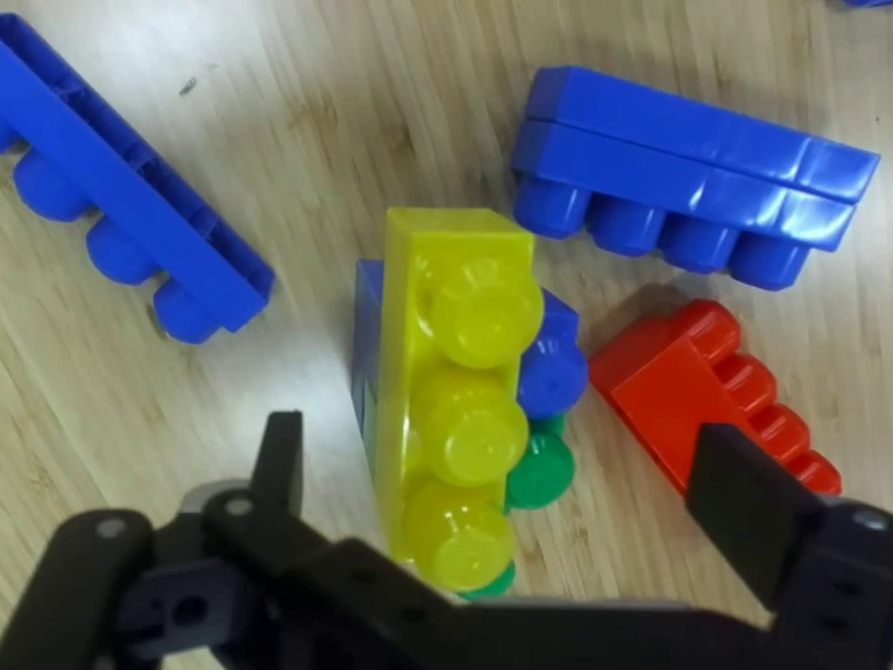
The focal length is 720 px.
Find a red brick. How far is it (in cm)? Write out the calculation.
Pixel: (675, 392)
Edge pixels: (654, 462), (776, 381)
Apparent span = √((776 − 654)² + (462 − 381)²) = 146 px
Actual span ≈ 6.0 cm
Distance from the camera = focal length × actual span / apparent span = 720 × 6.0 / 146 = 29.6 cm
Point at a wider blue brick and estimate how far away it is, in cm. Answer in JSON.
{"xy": [694, 182], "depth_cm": 25.6}
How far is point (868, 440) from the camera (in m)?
0.345
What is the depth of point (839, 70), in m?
0.282
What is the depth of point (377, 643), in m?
0.081
